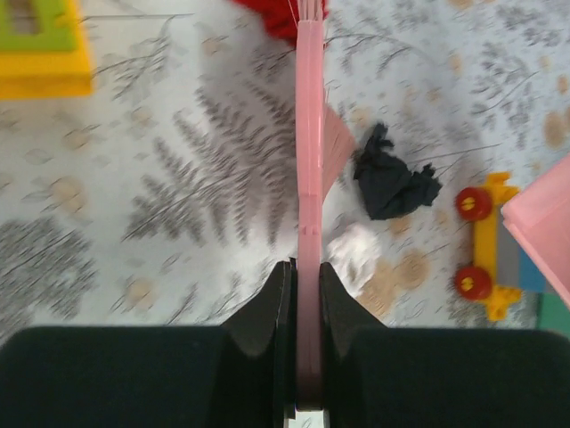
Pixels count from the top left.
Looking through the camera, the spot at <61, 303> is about 0.19 meters away.
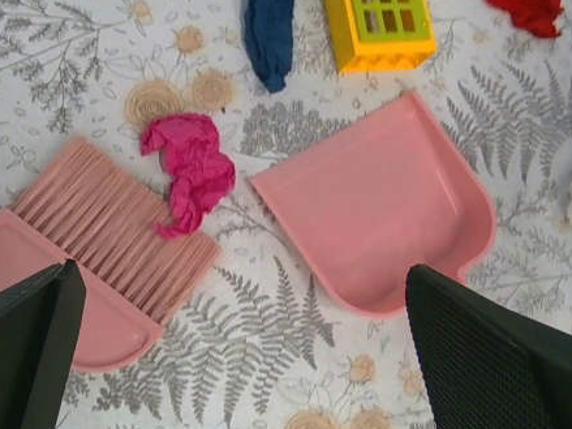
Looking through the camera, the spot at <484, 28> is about 0.46 meters away.
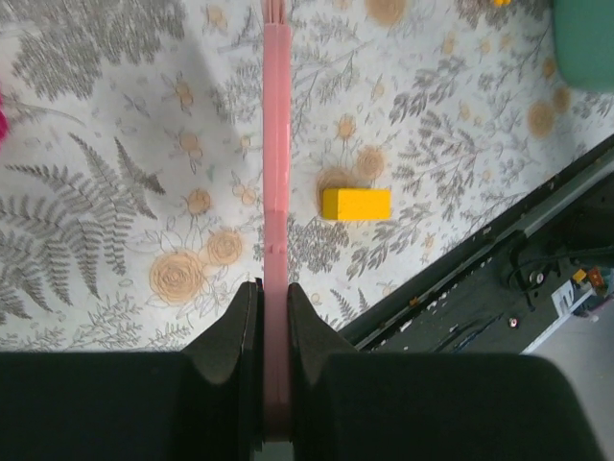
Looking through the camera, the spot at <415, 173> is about 0.39 meters away.
